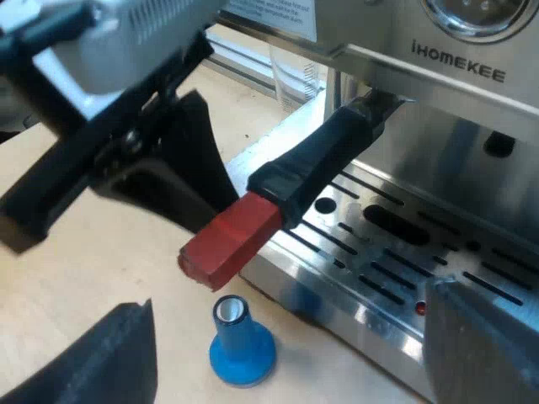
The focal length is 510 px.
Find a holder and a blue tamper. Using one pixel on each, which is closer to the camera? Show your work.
Holder: at (324, 156), depth ≈ 25.0 cm
Blue tamper: at (240, 341), depth ≈ 35.2 cm
Compare the depths: 25.0 < 35.2
Answer: holder
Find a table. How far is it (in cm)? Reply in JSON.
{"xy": [101, 269], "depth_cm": 46.5}
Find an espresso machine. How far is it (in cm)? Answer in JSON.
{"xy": [455, 168], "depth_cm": 38.2}
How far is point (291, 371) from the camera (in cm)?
38.4
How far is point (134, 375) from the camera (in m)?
0.098
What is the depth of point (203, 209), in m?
0.256
